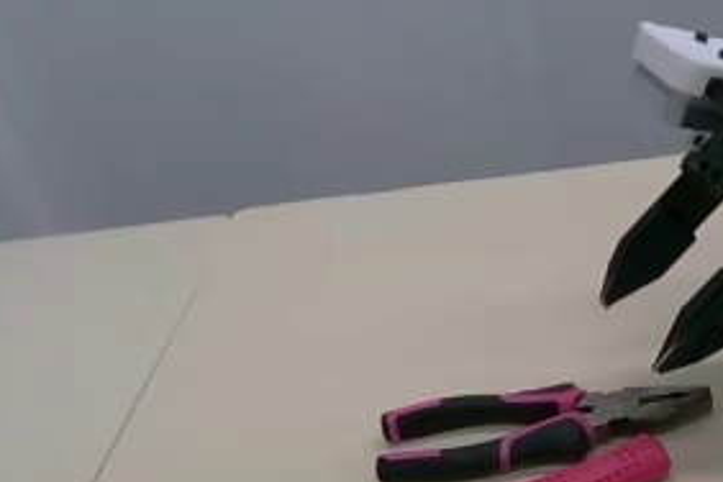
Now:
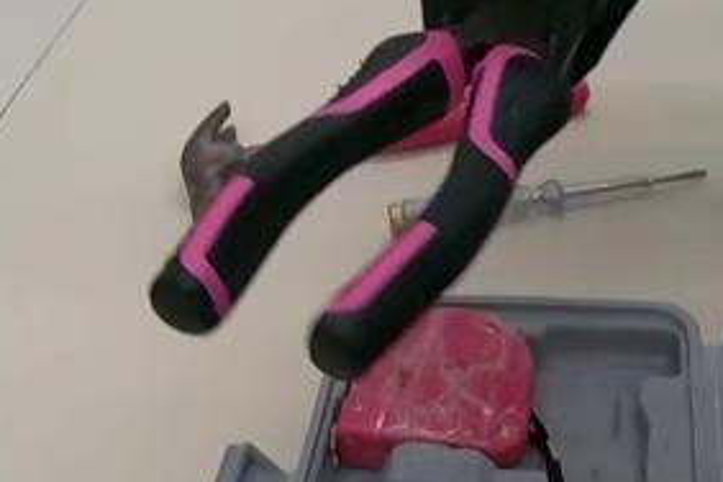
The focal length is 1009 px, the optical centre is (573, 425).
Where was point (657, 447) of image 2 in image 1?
out of view
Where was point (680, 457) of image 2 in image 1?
out of view
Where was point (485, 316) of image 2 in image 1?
out of view
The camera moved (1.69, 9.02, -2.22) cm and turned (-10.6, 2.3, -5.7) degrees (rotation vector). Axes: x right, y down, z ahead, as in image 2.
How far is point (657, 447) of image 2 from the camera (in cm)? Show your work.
Same point in image 1: out of view, so can't triangulate
Depth by eye ≈ 29.6 cm
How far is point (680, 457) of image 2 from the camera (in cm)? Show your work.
Same point in image 1: out of view, so can't triangulate
Depth by eye ≈ 29.4 cm
